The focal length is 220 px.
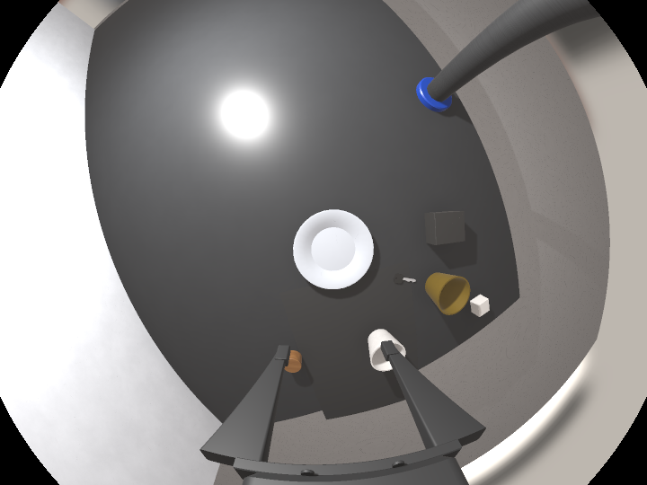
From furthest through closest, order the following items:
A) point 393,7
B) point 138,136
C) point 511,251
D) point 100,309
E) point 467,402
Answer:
1. point 467,402
2. point 393,7
3. point 511,251
4. point 138,136
5. point 100,309

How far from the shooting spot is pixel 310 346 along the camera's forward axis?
1.526ft

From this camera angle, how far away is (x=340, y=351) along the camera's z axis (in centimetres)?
47.0

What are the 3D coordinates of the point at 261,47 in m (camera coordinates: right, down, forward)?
(-0.147, -0.466, 0.373)

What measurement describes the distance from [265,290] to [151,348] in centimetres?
39.7

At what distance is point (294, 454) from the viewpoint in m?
1.554

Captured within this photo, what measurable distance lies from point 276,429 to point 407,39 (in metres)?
2.562

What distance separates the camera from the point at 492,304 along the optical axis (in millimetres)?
477

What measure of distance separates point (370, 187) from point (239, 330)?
16.54 inches

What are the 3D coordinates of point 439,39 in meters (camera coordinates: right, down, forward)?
(0.964, -1.679, 1.117)

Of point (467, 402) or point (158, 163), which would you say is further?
point (467, 402)

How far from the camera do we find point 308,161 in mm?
416

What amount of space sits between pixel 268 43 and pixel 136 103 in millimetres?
392

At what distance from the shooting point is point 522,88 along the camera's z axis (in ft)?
3.859

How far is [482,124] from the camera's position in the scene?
122.4 centimetres

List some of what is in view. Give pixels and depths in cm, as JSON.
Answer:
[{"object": "cup", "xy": [378, 357], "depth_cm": 43.8}, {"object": "block", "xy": [480, 305], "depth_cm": 43.5}, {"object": "cylinder", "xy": [294, 362], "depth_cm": 43.2}, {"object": "key", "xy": [401, 278], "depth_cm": 45.0}, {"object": "plate", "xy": [332, 249], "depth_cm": 43.5}]

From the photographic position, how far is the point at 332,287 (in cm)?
43.1

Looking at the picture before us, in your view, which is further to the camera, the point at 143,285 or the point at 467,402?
the point at 467,402
